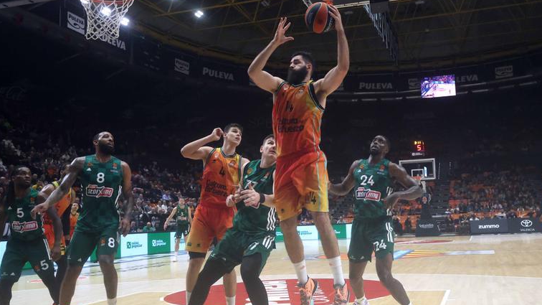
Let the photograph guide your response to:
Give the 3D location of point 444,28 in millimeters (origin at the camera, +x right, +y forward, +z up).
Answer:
(10263, 29371, 7347)

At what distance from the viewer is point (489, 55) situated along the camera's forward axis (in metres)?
32.6

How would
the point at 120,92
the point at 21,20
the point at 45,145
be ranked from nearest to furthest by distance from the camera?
the point at 21,20 < the point at 45,145 < the point at 120,92

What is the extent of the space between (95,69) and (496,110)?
2741 cm

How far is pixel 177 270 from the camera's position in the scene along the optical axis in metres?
12.9

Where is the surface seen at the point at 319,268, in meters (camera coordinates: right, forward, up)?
(1.24, 12.69, -2.96)

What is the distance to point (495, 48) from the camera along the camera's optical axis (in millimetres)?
31998

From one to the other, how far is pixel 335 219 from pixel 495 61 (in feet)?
48.2

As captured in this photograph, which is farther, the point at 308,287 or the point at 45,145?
the point at 45,145

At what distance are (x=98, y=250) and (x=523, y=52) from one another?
107ft

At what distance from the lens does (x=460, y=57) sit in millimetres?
33019

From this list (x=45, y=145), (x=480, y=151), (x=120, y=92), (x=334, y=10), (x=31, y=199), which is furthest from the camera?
(x=480, y=151)

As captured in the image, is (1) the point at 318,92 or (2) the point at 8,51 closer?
(1) the point at 318,92

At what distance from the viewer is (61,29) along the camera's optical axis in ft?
68.0

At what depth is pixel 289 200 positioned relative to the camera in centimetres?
449

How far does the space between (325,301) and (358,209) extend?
2.03m

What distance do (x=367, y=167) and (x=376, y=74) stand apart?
28.9m

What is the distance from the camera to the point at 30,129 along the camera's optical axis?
23.5 metres

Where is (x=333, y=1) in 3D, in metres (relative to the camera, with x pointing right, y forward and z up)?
(1.67, 13.37, 4.05)

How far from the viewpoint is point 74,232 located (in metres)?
5.50

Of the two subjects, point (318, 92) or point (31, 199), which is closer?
point (318, 92)

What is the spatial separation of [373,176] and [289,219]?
196 centimetres

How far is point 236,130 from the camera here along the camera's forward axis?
582cm
